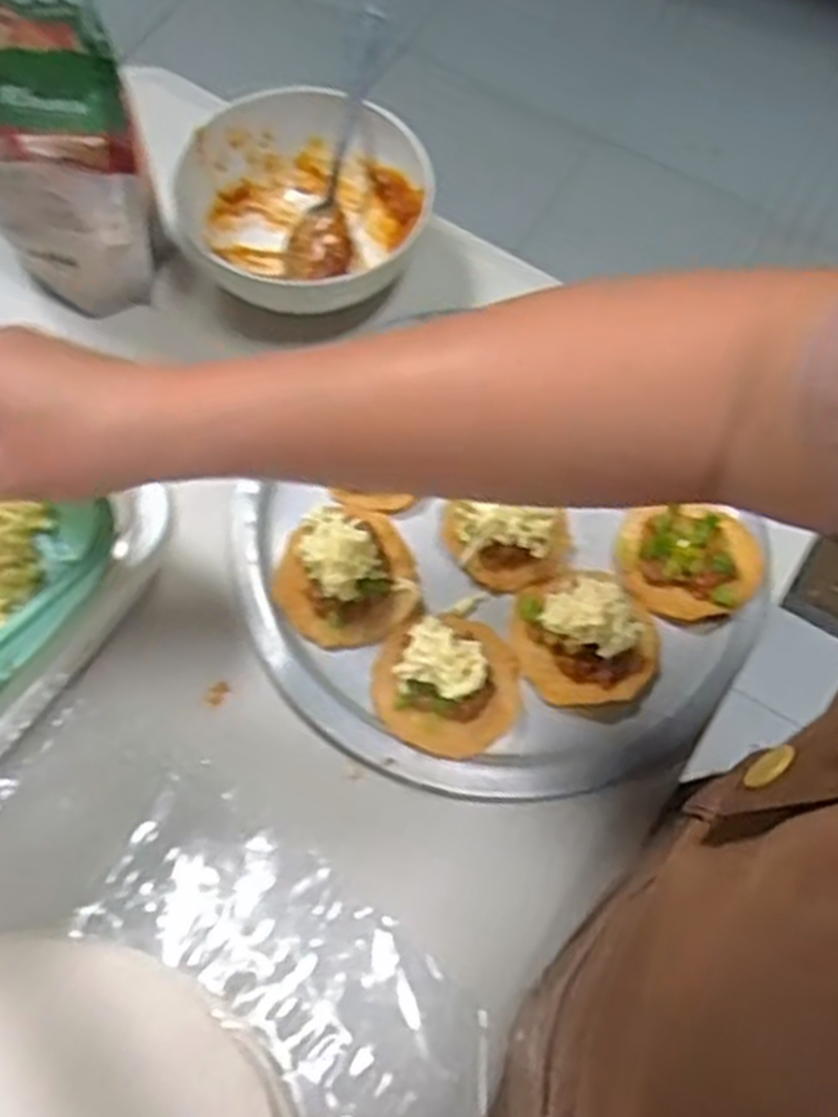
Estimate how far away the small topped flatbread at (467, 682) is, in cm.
54.4
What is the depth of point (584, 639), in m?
0.533
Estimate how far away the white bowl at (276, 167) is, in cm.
65.5
